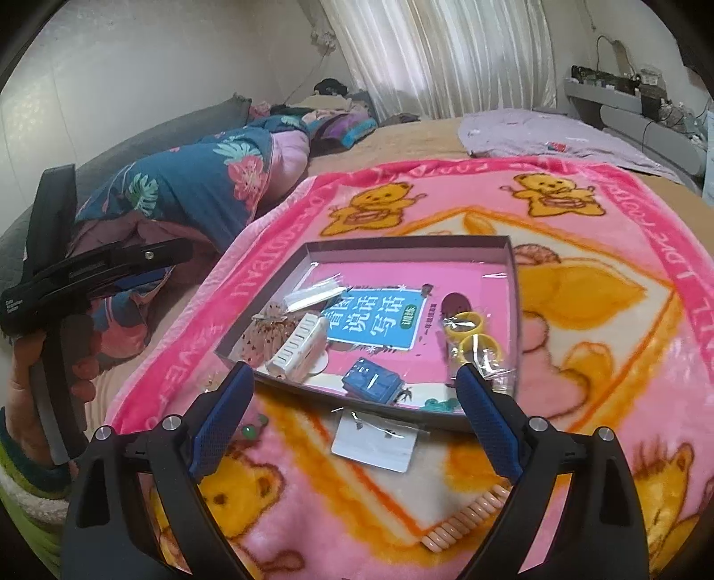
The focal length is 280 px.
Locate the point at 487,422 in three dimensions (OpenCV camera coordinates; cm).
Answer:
(4.8, 4.7, 8.2)

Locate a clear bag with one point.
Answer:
(475, 337)

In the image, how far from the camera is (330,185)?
0.66 metres

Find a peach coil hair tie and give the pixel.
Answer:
(464,518)

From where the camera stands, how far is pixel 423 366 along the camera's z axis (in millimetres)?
238

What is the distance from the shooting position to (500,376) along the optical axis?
7.15 inches

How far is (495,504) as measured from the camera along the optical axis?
117 mm

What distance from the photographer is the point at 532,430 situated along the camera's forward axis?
65mm

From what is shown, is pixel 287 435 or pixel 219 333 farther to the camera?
pixel 219 333

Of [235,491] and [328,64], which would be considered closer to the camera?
[235,491]

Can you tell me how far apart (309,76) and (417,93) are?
1.08m

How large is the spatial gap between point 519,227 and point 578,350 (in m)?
0.23

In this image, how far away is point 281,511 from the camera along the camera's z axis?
158mm

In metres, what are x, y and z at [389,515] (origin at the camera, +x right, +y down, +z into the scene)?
(0.025, 0.156, 0.144)

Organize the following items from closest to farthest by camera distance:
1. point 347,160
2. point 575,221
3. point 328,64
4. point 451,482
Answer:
point 451,482 < point 575,221 < point 347,160 < point 328,64

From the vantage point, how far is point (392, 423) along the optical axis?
0.633 ft

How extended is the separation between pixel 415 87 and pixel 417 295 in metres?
2.59

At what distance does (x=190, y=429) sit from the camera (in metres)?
0.07

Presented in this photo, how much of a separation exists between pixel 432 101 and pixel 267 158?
223.7 cm
